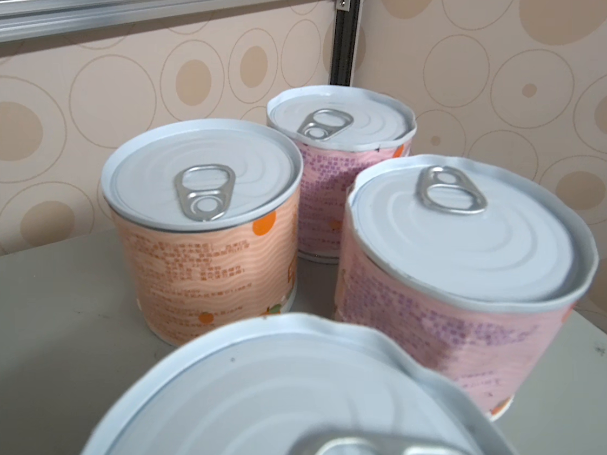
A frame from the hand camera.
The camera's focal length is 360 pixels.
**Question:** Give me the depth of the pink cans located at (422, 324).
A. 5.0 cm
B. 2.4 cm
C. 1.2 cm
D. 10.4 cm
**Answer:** D. 10.4 cm

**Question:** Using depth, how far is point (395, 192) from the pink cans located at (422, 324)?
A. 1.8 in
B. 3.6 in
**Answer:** A. 1.8 in

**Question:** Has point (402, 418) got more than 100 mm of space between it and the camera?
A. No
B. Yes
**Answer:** A. No

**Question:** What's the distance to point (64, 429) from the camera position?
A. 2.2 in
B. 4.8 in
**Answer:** B. 4.8 in

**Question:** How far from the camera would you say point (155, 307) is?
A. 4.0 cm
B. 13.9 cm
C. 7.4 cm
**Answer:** B. 13.9 cm

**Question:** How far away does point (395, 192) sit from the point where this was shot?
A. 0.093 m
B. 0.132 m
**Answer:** B. 0.132 m

